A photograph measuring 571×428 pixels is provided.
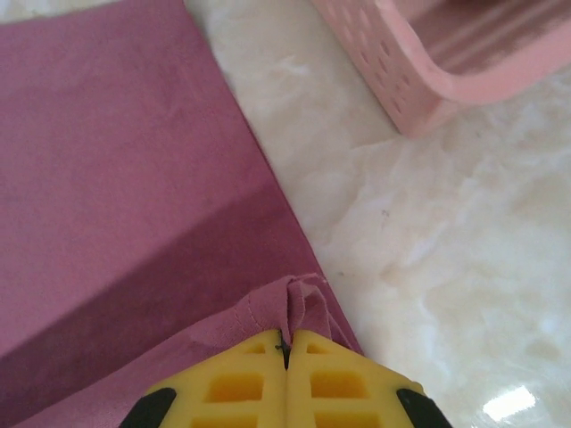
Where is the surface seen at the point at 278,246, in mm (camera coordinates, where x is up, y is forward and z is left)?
(-16, 191, 4)

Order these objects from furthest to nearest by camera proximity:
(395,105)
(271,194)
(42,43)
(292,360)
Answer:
(42,43) → (271,194) → (395,105) → (292,360)

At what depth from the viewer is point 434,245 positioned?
0.584 ft

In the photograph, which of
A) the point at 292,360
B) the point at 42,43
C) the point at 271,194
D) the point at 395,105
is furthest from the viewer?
the point at 42,43

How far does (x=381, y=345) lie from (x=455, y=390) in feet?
0.13

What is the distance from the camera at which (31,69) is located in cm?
22.8

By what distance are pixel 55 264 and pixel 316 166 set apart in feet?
0.54

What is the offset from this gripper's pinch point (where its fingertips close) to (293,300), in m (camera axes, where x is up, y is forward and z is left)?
(0.013, 0.003, -0.001)

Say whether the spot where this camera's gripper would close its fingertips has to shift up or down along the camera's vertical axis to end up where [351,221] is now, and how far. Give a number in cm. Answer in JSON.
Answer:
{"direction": "up", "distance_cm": 3.3}

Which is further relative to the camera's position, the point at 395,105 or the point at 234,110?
the point at 234,110

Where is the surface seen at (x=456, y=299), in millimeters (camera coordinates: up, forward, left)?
(-41, 174, -85)

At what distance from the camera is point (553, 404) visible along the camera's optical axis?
164mm

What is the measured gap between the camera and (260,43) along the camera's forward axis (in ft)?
0.66

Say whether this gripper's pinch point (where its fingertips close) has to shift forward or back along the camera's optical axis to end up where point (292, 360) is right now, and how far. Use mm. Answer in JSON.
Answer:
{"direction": "back", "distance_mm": 19}

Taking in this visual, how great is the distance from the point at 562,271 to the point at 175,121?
0.22m

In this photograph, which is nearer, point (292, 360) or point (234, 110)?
point (292, 360)

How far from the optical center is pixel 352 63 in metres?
0.19

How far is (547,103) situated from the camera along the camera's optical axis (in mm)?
173

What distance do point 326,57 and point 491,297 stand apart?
0.500ft

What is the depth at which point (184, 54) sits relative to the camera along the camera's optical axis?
0.21 meters

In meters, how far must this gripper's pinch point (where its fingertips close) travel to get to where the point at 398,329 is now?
0.10

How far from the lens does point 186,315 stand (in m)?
0.19

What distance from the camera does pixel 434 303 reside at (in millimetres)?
176

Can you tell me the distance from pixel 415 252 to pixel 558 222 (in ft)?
0.23

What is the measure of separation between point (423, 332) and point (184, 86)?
19.1 centimetres

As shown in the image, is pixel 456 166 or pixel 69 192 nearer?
pixel 456 166

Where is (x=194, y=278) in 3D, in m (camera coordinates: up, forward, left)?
(-0.034, 0.196, 0.051)
